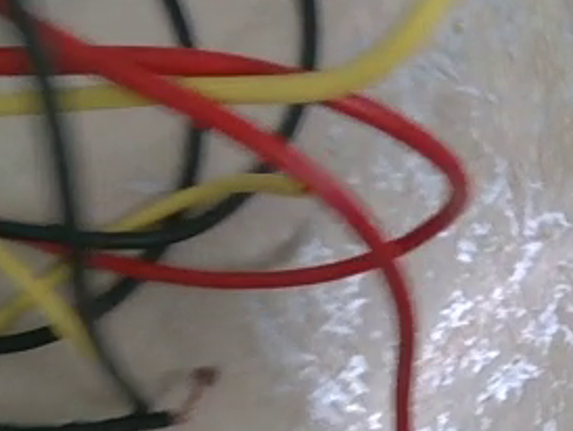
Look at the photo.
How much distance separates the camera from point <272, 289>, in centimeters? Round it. Point <272, 289> sits about 16 centimeters away.
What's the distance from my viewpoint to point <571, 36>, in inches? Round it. About 7 inches from the camera.
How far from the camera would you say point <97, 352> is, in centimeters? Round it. 15 centimeters, roughly.
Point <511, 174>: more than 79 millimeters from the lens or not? yes
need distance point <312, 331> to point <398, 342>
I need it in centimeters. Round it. 2 centimeters or so.
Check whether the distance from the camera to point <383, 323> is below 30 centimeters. yes
